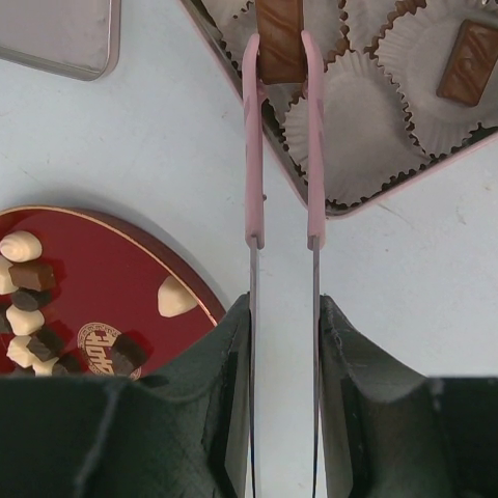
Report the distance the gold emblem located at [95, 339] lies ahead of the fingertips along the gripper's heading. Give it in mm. 92 mm
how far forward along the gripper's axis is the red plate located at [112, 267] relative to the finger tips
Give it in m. 0.118 m
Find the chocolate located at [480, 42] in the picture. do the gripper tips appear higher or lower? Lower
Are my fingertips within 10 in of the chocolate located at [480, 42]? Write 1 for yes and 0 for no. 1
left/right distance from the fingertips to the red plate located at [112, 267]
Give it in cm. Left by 14.3 cm
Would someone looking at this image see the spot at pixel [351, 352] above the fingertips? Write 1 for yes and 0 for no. 0
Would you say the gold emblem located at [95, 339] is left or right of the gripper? Left
